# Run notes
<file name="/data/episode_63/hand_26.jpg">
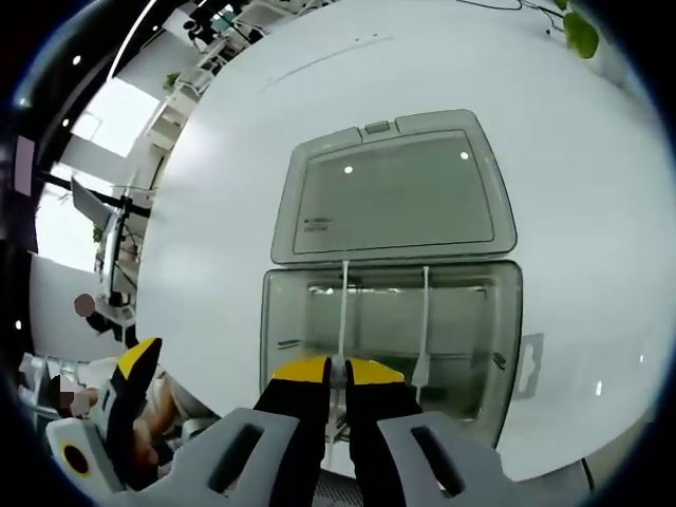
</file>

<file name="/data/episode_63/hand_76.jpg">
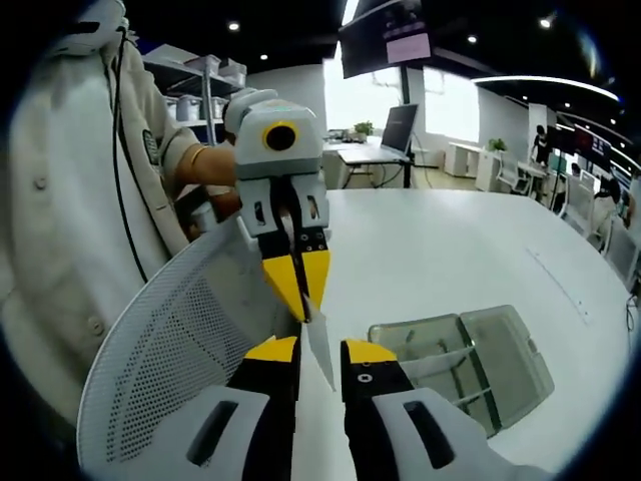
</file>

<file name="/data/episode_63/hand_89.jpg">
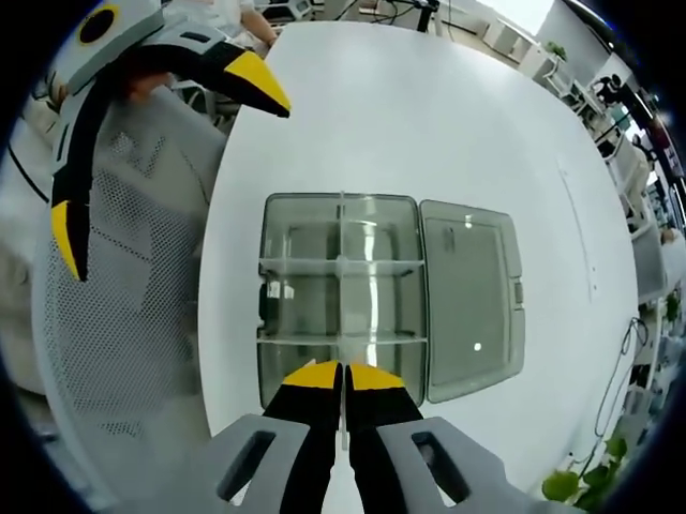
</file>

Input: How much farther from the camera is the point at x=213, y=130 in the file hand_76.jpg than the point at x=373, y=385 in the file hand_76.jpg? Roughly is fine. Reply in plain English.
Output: Estimated 1577 millimetres.
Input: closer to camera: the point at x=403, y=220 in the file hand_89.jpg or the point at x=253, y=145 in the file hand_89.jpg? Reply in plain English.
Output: The point at x=403, y=220 in the file hand_89.jpg is the nearer one.
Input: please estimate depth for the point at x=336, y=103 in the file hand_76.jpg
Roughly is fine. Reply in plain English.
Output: I'd estimate 3760 millimetres.
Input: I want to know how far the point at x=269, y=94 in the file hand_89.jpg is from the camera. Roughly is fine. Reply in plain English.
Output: I'd estimate 89 millimetres.
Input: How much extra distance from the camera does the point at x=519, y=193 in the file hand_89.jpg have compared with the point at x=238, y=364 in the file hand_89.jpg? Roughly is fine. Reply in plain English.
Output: Depth difference is 58 millimetres.
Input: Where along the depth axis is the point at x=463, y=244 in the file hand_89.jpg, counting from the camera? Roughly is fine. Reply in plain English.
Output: The camera is 180 millimetres from the point at x=463, y=244 in the file hand_89.jpg.
